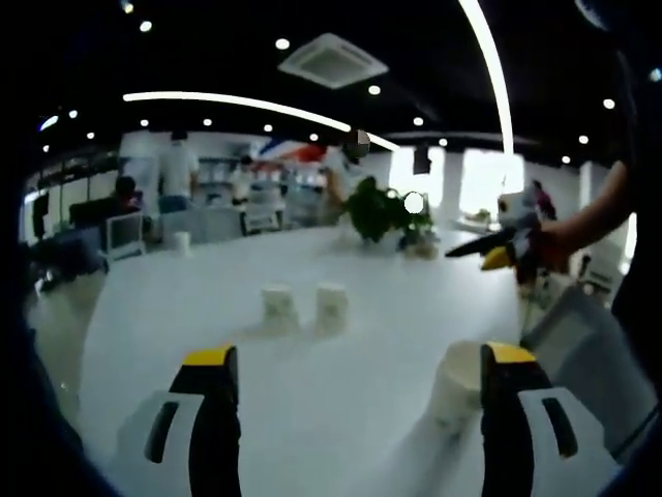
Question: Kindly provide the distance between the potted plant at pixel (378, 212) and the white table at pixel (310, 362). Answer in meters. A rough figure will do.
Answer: 0.6

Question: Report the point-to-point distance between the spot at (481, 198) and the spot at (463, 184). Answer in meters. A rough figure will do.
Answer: 0.5

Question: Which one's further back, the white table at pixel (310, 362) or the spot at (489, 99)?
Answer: spot at (489, 99)

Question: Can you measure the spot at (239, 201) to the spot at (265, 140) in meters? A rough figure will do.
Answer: 2.1

